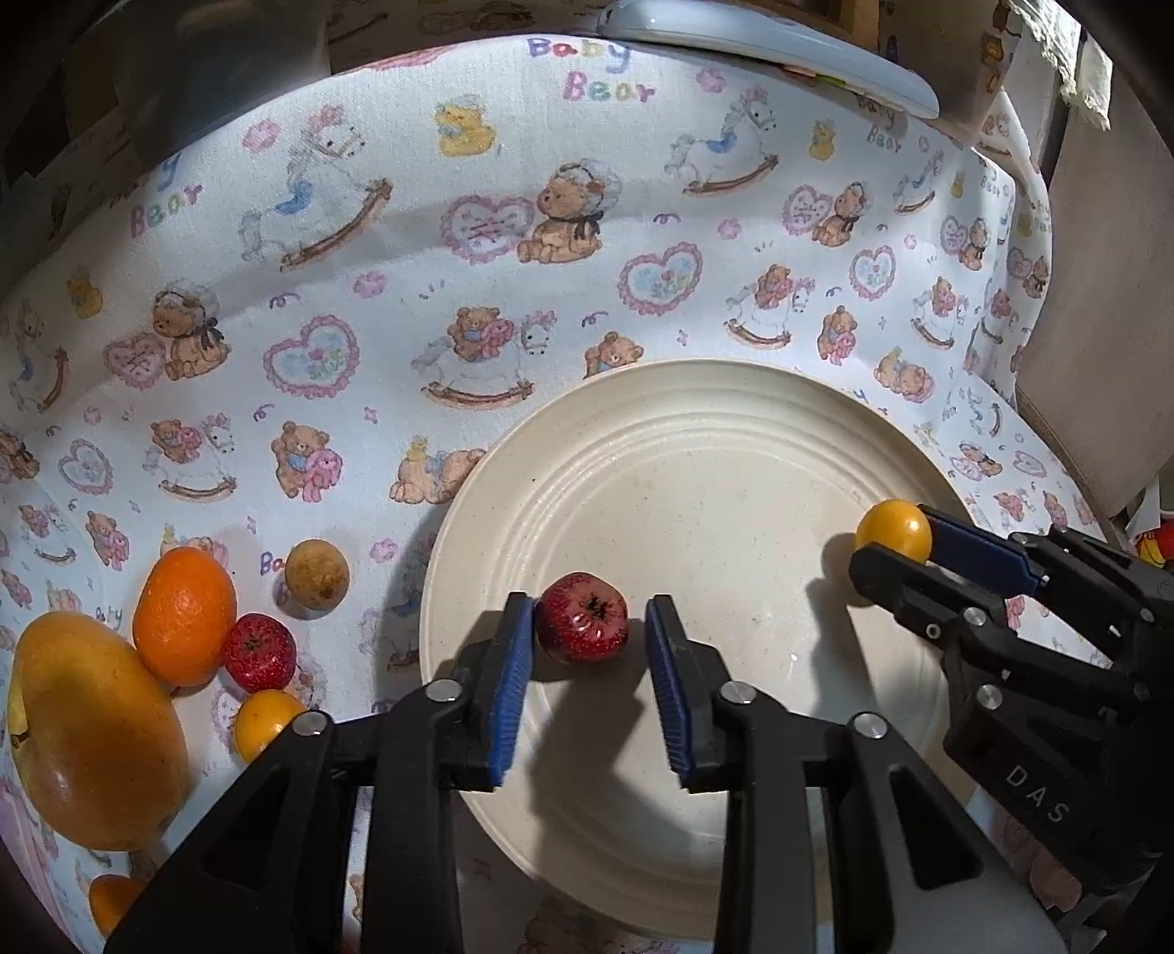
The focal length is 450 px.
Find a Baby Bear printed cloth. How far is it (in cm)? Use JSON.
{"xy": [514, 243], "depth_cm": 12.7}
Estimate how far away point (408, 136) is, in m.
0.084
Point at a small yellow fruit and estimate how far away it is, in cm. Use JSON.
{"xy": [266, 723], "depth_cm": 9.1}
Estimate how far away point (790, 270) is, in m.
0.172
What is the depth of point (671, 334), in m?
0.181
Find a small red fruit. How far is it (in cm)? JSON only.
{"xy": [582, 618], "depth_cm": 11.1}
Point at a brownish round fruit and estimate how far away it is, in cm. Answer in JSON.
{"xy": [318, 574], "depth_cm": 12.4}
